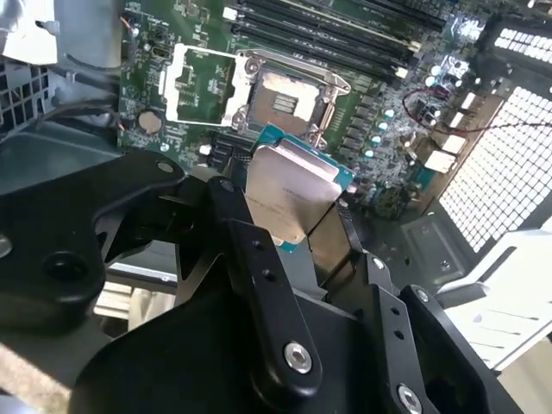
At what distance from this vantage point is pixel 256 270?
78mm

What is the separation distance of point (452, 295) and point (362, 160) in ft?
0.48

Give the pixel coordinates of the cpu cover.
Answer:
(175,87)

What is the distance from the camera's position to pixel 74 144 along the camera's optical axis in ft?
1.05

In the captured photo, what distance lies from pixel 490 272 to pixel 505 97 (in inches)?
5.48

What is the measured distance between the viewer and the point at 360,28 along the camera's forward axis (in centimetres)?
26.6

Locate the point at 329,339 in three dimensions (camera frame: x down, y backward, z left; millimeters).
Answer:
(31, -80, -13)

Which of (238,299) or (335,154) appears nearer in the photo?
(238,299)

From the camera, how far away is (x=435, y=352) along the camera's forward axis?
9.7cm

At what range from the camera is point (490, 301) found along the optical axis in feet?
0.82

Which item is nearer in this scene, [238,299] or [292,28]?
[238,299]

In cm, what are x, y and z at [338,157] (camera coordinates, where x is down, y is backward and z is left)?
(-4.8, -33.4, -6.2)

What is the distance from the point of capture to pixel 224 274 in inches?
3.38

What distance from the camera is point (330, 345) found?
78 mm

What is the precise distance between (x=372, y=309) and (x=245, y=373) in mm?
42

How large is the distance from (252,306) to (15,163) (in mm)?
297

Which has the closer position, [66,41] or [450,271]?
[450,271]

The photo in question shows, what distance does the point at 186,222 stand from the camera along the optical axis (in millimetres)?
104
